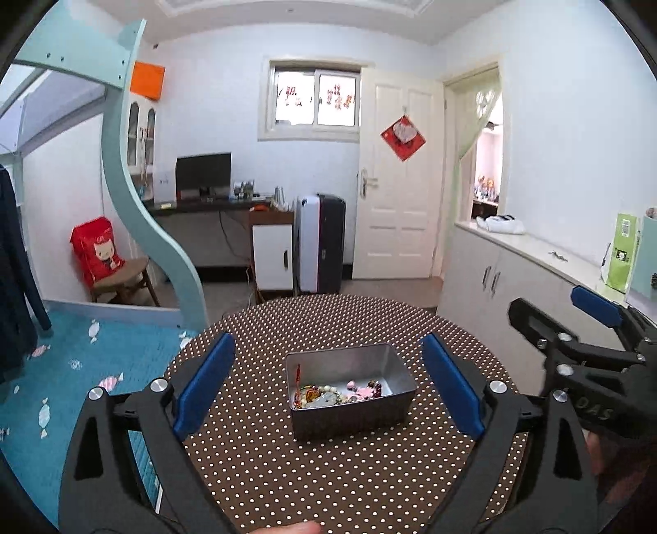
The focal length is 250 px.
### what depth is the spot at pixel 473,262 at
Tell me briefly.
The estimated depth of the spot at pixel 473,262 from the camera is 1137 millimeters.

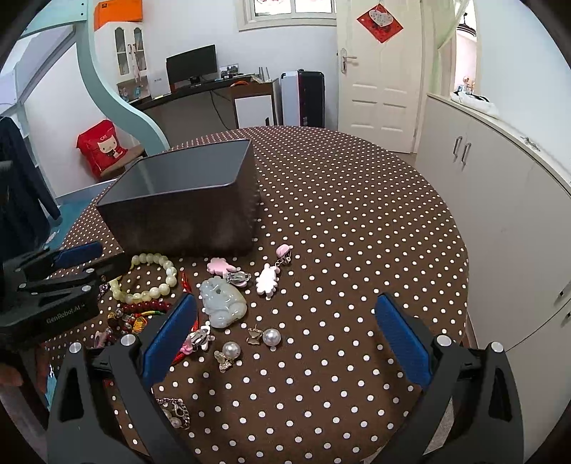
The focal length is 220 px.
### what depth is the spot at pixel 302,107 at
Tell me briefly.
The estimated depth of the spot at pixel 302,107 from the camera is 1478 millimeters.

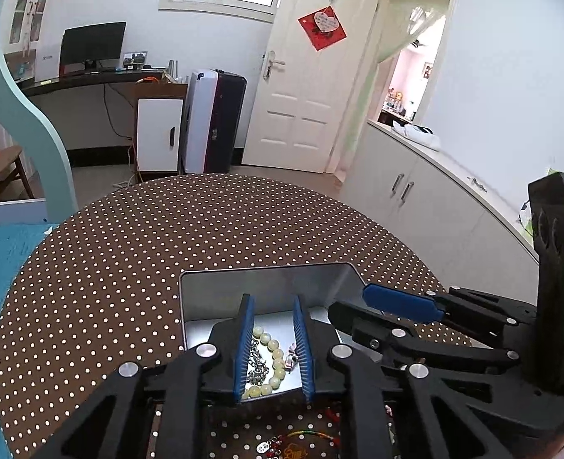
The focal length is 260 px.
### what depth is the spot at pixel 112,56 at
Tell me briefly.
The estimated depth of the spot at pixel 112,56 from the camera is 1196 millimeters.

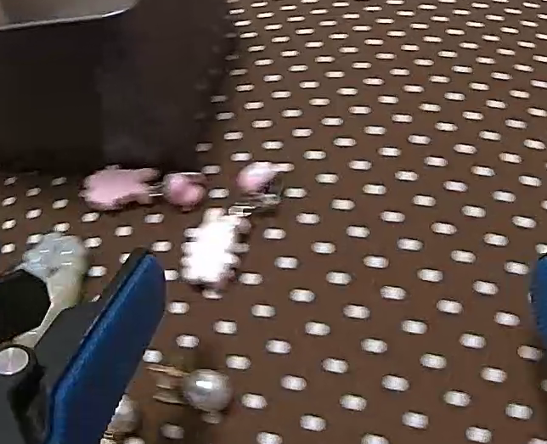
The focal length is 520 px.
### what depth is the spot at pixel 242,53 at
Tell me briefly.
The estimated depth of the spot at pixel 242,53 from the camera is 224 millimeters.

